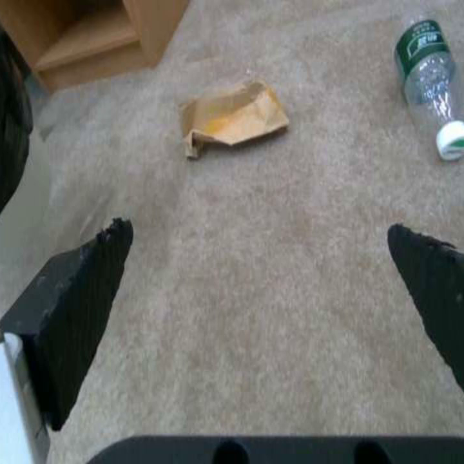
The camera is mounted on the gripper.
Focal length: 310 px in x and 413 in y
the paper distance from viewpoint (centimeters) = 48.9
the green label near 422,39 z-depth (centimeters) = 39.6
